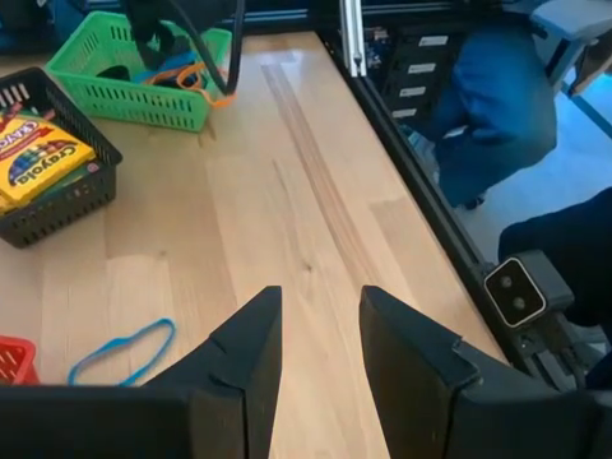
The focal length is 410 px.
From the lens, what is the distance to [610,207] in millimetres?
784

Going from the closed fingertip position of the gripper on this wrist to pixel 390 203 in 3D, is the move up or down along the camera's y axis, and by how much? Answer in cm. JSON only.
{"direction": "up", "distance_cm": 4.5}

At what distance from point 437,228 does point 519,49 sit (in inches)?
18.48

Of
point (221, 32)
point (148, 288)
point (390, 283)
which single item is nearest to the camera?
point (148, 288)

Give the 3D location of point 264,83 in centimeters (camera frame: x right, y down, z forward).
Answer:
(-4.9, -17.1, 48.2)

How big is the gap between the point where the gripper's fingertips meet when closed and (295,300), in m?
0.218

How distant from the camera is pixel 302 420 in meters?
0.273

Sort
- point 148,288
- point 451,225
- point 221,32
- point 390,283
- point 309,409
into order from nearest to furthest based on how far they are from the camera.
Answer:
point 309,409 < point 148,288 < point 390,283 < point 451,225 < point 221,32

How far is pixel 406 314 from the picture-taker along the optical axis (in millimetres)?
88

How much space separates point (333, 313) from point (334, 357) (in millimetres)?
35

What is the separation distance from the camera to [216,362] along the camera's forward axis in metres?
0.064

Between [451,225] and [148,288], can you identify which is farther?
[451,225]

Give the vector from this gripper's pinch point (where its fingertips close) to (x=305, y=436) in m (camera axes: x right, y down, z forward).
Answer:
(-0.004, 0.115, 0.158)

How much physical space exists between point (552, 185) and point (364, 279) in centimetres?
160.5

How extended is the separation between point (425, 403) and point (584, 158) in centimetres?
208.2

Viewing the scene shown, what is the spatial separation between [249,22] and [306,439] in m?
0.485

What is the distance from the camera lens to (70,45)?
38.9cm

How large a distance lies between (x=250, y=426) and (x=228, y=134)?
391 millimetres

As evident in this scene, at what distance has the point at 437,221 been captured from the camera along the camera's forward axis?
0.388 metres

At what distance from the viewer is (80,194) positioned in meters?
0.315

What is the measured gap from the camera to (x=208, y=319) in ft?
1.000

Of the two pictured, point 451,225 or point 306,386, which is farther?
point 451,225

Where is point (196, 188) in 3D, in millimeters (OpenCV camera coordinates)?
(-101, -38, 376)

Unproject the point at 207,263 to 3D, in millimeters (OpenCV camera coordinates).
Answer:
(-81, 27, 332)

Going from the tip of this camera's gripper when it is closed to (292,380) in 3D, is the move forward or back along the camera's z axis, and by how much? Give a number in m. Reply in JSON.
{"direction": "forward", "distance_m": 0.178}

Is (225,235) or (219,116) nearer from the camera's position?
(225,235)

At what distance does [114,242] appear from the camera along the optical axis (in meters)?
0.331
